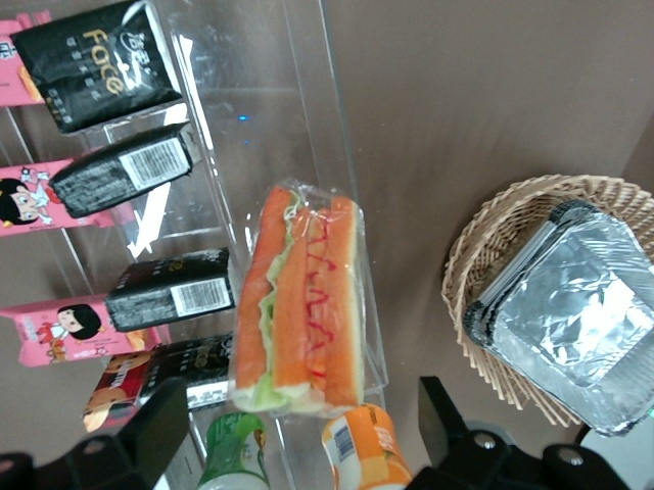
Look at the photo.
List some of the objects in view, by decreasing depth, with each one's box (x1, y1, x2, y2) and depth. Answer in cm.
1. silver foil package: [465, 201, 654, 435], 40.4 cm
2. wicker basket: [441, 175, 654, 427], 39.9 cm
3. clear plastic tray: [0, 0, 387, 489], 33.4 cm
4. pink snack package: [0, 294, 161, 366], 31.5 cm
5. green bottle: [198, 412, 270, 490], 30.5 cm
6. pink snack package: [0, 159, 113, 237], 27.8 cm
7. black snack package: [139, 333, 232, 410], 27.2 cm
8. orange bottle: [322, 404, 412, 490], 24.3 cm
9. black snack package: [105, 248, 235, 332], 23.7 cm
10. black snack package: [11, 1, 180, 134], 21.1 cm
11. black snack package: [50, 122, 199, 217], 20.7 cm
12. hot dog sandwich package: [230, 182, 365, 416], 14.7 cm

